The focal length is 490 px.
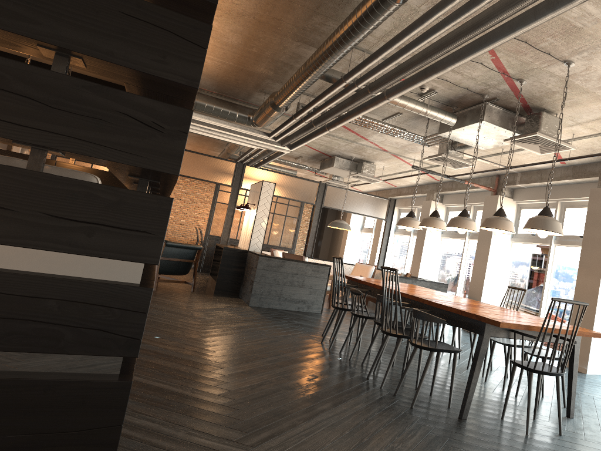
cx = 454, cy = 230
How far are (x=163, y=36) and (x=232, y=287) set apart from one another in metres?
7.34

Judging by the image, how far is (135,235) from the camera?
2005 mm

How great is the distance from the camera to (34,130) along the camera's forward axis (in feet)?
6.02

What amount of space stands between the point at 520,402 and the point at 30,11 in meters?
4.25

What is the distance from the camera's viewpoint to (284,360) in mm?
4571

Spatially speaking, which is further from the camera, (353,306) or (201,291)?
(201,291)

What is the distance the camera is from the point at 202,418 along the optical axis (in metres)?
2.85

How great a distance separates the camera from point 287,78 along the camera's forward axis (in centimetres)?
611

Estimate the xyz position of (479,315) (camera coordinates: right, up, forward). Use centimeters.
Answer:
(19, -66, 381)

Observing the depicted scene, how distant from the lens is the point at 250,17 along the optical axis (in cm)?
456

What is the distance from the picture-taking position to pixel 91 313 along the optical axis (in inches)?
76.2

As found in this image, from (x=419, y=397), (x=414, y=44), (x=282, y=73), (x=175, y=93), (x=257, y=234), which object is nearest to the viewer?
(x=175, y=93)

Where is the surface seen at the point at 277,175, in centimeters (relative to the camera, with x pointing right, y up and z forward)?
(-433, 133, 1187)

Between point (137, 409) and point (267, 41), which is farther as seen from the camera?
point (267, 41)

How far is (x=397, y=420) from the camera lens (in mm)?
3431

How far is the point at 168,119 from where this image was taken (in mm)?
2058

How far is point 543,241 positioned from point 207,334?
5651 mm

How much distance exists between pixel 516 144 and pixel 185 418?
4355 mm

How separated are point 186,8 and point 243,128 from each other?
19.6 feet

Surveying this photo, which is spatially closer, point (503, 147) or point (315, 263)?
point (503, 147)

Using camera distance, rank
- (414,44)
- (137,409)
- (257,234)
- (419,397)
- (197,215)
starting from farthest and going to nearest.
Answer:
(197,215), (257,234), (419,397), (414,44), (137,409)

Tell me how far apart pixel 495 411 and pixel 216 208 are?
10425 mm

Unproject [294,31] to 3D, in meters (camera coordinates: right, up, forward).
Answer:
(-1.56, 1.92, 4.71)
